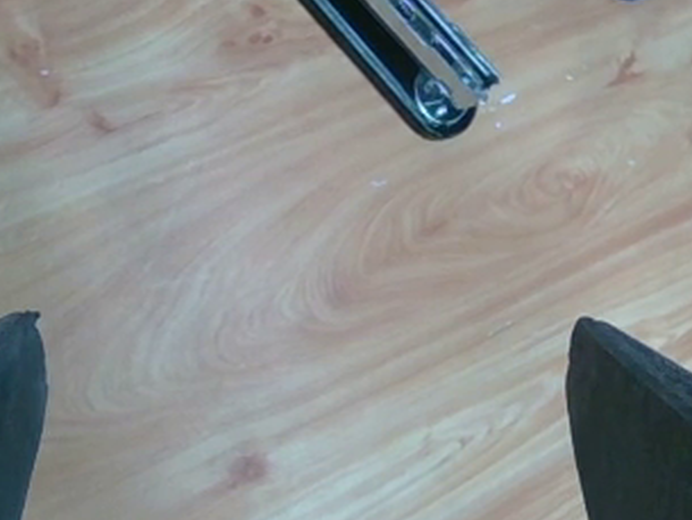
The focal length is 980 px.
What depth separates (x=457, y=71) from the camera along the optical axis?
401mm

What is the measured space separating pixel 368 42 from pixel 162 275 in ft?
0.415

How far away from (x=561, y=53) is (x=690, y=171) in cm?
9.9

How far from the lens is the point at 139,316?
1.176 ft

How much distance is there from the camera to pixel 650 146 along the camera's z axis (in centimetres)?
48.5

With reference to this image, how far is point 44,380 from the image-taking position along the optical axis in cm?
14.9

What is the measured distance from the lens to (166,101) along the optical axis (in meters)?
0.363

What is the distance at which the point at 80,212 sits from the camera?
1.139 ft

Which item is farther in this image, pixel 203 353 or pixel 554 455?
pixel 554 455

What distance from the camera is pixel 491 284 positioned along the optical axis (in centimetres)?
43.7

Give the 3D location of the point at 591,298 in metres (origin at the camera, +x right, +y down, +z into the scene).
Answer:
(0.114, 0.018, 0.466)

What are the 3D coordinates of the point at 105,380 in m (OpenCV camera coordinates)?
(-0.087, 0.043, 0.352)

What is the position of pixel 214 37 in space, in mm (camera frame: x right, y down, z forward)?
(-51, -85, 372)

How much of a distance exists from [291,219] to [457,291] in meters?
0.085

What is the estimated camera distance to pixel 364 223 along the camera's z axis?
40.5 cm

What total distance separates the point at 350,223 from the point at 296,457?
9.6cm

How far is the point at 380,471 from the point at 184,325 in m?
0.105

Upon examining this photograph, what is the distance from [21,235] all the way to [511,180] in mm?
217

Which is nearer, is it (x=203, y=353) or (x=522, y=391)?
(x=203, y=353)

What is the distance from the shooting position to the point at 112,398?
1.159 feet
